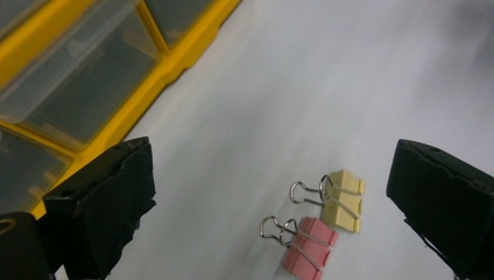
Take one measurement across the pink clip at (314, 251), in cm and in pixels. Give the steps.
True size ≈ 3.0 cm
Edges: (291, 241), (328, 257)
Size in the image = √((328 - 291)² + (257 - 241)²) = 40 px
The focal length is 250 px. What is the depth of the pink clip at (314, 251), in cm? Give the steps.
Depth = focal length × true size / size in the image = 250 × 3.0 / 40 = 18.8 cm
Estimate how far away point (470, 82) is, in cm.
23.7
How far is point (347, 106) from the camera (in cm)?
23.7
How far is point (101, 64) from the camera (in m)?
0.188
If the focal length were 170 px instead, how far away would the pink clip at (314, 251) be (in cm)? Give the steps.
Depth = focal length × true size / size in the image = 170 × 3.0 / 40 = 12.8 cm
